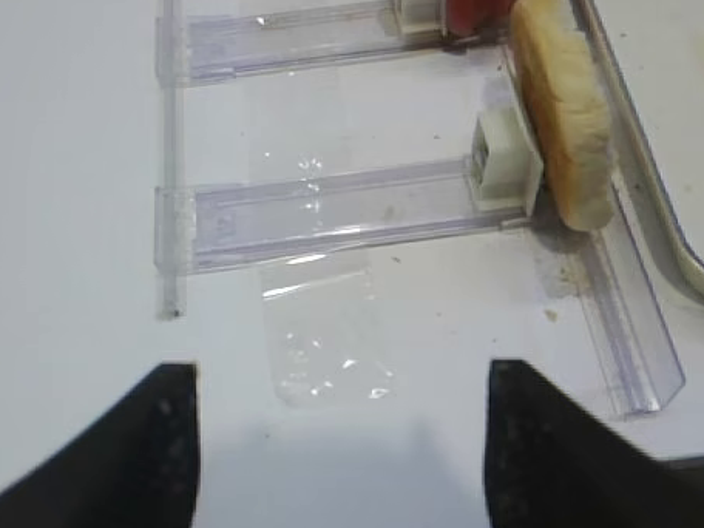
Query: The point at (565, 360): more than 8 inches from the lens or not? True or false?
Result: true
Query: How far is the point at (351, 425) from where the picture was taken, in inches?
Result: ~12.5 inches
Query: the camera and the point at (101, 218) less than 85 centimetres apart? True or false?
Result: true
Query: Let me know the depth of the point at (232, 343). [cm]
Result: ~33.7 centimetres
